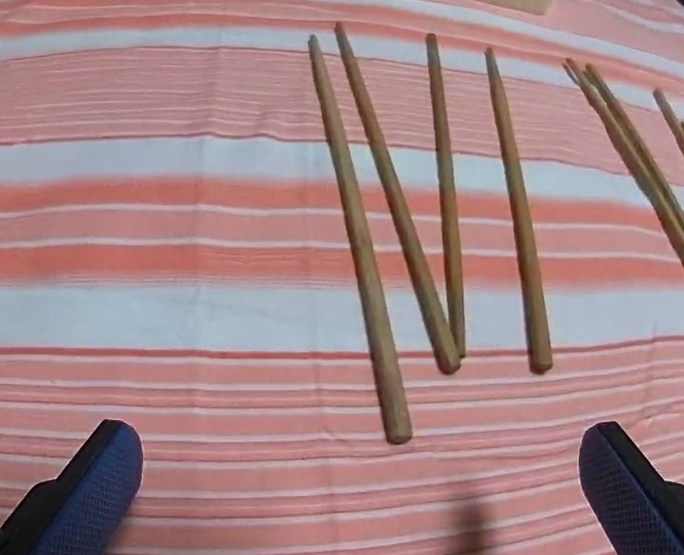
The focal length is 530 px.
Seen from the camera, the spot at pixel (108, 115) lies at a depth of 9 in.
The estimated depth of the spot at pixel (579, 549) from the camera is 5 in.
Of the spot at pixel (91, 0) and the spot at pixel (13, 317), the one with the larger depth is the spot at pixel (91, 0).
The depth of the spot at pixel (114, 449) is 4 in.
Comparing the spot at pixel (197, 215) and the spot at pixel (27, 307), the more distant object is the spot at pixel (197, 215).
